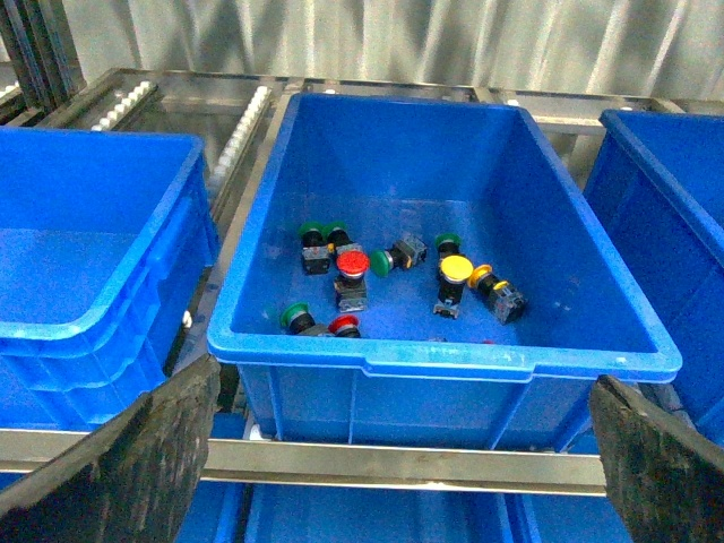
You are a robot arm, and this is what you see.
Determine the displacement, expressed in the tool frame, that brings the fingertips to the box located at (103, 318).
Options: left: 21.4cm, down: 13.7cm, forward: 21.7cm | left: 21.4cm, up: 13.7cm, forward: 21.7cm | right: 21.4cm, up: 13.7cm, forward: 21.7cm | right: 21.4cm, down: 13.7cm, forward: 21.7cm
left: 21.4cm, down: 13.7cm, forward: 21.7cm
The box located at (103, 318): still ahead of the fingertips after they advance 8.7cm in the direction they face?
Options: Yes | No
Yes
